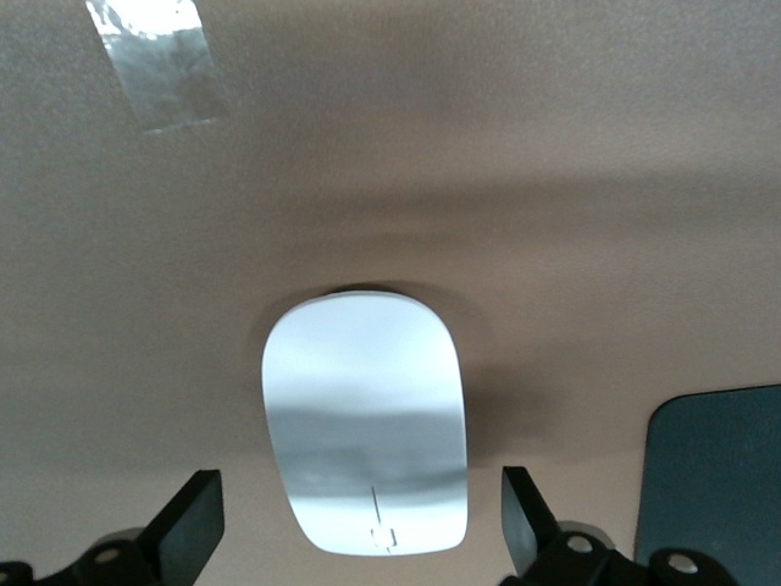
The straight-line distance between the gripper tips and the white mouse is 4.0 cm.
